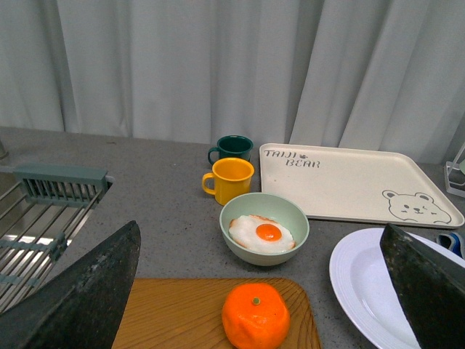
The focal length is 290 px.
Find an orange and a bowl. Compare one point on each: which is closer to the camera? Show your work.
Orange: at (256, 315), depth: about 29.5 cm
Bowl: at (263, 257), depth: about 38.4 cm
Comparison: 29.5 < 38.4
Answer: orange
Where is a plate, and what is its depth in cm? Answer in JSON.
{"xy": [364, 284], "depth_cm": 40.6}
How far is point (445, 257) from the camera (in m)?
0.080
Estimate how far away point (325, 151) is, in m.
0.737
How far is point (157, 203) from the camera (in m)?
0.548
